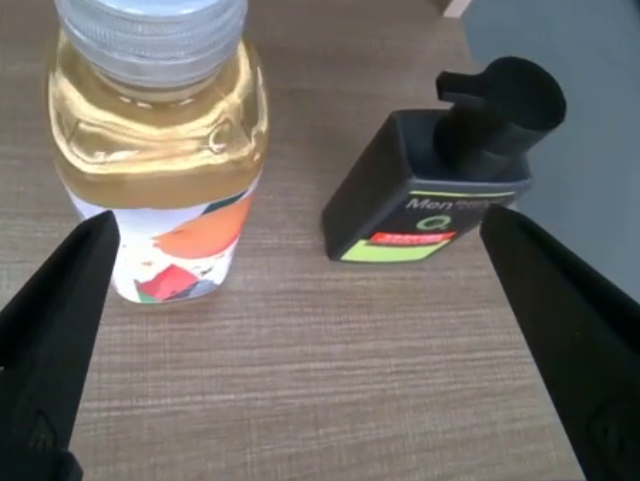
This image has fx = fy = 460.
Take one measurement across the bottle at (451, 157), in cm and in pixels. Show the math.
Physical size ~ 13.9 cm
Opposite edges: (330, 258), (550, 76)
Apparent size = sqrt((550 - 330)**2 + (258 - 76)**2) = 286 px
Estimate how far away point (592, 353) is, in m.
0.082
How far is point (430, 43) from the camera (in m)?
0.355
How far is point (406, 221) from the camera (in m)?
0.214
